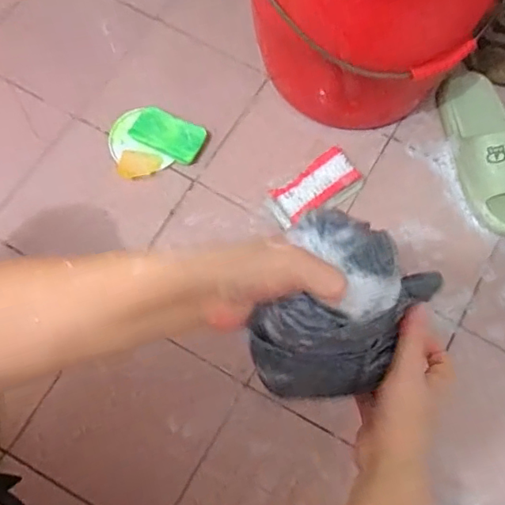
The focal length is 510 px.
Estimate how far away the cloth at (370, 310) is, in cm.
36.3
